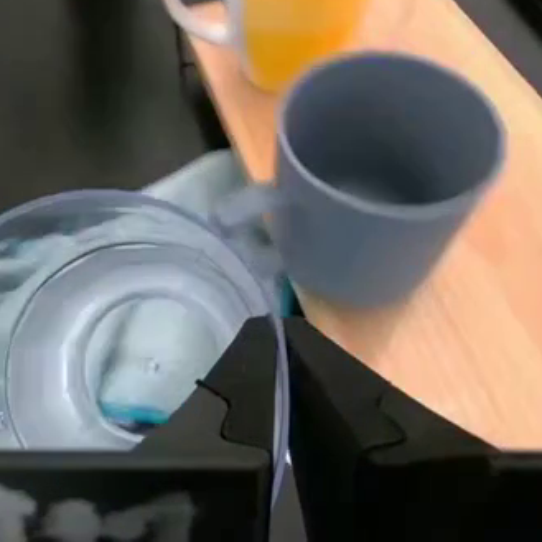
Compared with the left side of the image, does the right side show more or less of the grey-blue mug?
more
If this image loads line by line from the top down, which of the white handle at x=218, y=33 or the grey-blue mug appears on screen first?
the white handle
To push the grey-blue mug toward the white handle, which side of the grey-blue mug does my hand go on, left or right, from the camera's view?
right
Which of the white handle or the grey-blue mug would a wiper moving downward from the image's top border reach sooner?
the white handle
